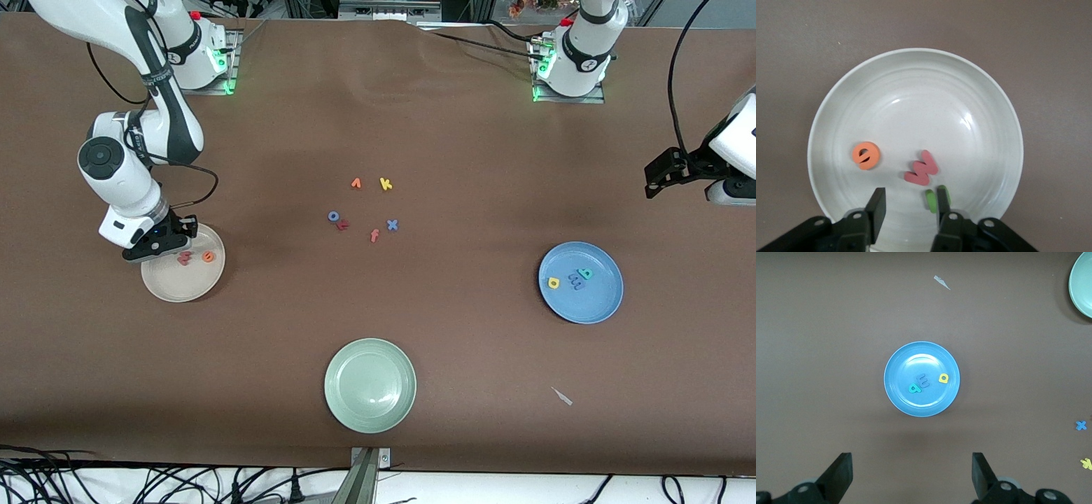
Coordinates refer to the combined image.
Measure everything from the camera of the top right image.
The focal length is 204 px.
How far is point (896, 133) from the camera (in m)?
0.204
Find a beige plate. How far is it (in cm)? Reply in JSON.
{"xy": [914, 83], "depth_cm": 19.8}
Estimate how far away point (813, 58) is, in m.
0.195
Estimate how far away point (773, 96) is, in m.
0.195
